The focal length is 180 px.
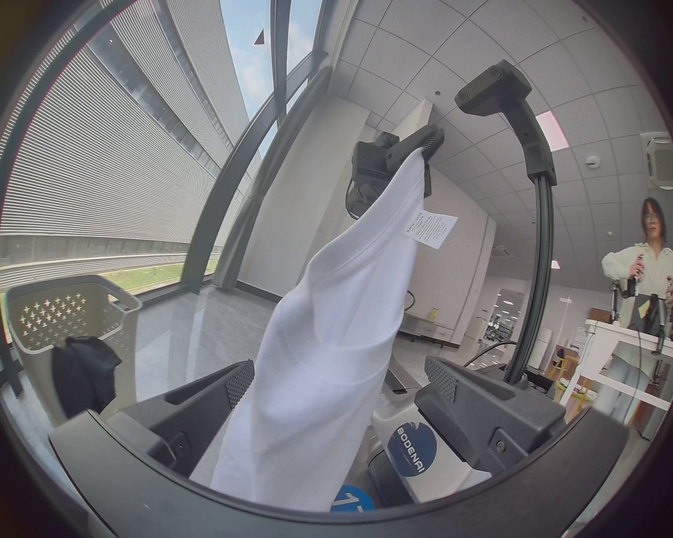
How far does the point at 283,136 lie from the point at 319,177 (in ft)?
1.958

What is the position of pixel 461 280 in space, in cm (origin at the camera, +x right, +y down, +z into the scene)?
(227.5, 17.4, 295.5)

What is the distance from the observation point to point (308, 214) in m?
1.935

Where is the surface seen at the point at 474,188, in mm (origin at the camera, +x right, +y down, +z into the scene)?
(2468, -1473, 2642)

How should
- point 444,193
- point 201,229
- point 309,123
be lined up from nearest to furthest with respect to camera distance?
point 201,229 < point 309,123 < point 444,193

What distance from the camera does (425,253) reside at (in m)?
2.681

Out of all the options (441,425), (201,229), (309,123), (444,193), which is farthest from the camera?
(444,193)

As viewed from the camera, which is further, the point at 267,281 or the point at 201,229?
the point at 267,281

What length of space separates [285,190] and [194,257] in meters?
1.154

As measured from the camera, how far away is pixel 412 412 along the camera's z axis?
21.2 cm

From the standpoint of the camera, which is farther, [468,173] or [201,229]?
[468,173]

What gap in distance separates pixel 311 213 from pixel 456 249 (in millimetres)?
2571

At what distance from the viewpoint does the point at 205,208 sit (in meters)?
1.123

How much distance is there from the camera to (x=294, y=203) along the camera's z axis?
6.179 feet

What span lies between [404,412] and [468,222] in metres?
3.745

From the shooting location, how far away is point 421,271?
2.698m

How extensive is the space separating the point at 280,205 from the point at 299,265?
67.7 cm

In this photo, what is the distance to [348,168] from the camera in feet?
6.771

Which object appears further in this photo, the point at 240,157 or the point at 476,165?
the point at 476,165

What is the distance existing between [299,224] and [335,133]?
1213 millimetres

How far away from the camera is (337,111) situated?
6.046 ft

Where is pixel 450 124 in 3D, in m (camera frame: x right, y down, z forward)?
(1.450, -1.862, 1.710)

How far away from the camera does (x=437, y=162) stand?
2456 millimetres
